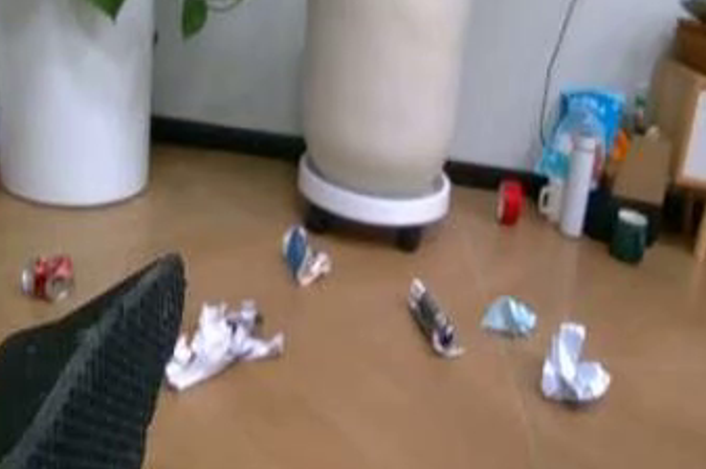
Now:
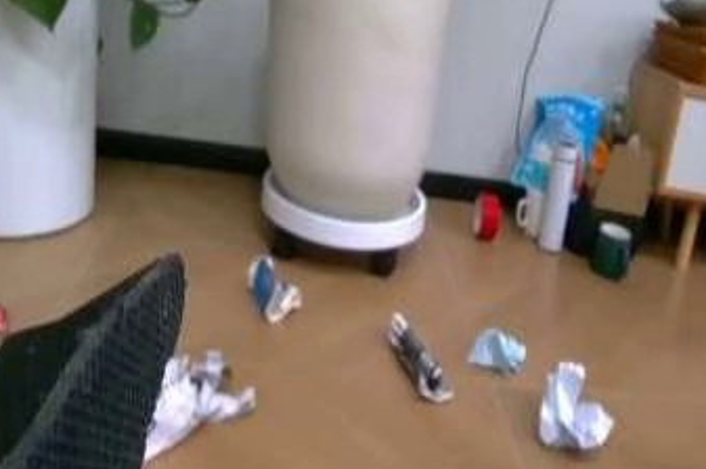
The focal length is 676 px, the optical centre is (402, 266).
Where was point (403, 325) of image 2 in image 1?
[421, 289]
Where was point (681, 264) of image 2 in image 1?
[699, 253]
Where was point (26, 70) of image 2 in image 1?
[91, 57]
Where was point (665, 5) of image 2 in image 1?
[685, 3]
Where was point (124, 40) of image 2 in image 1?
[176, 32]
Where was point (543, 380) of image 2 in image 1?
[548, 341]
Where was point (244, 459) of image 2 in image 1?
[271, 392]
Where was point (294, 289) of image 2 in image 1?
[323, 256]
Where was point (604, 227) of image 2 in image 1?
[621, 213]
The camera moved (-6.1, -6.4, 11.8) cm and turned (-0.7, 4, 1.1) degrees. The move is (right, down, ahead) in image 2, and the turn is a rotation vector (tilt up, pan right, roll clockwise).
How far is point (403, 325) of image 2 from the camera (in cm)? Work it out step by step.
Same point in image 1: (421, 289)
Lens distortion: small, but non-square pixels can throw off triangulation
Depth ≈ 129.7 cm
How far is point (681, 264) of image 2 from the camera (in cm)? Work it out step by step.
Same point in image 1: (699, 253)
Lens distortion: small
Corrected for the turn = (699, 253) rotated by (0.7, -4, -1.1) degrees = (644, 240)
Disparity in x = 644 - 681 = -37 px
Pixels from centre = 644 - 402 = 242 px
Depth = (focal length · move right - pixels from centre · move ahead) / disparity = (676 · (-6.1) - 242 · 11.8) / (-37) = (-4123.6 - 2855.6) / (-37) = -6979.2 / (-37) = 188.6 cm
